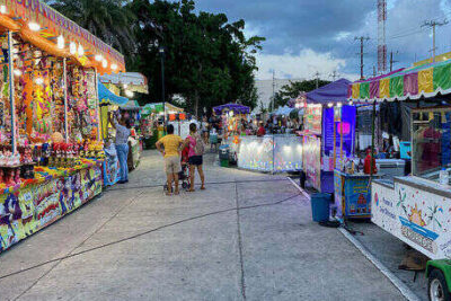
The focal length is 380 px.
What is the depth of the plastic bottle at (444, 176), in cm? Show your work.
Endpoints: (444, 168), (443, 184)
Actual span ≈ 18.2 cm
Span in pixels = sqrt((444 - 443)^2 + (184 - 168)^2) = 16 px
Depth = focal length * actual span / span in pixels = 380 * 18.2 / 16 = 432.2 cm
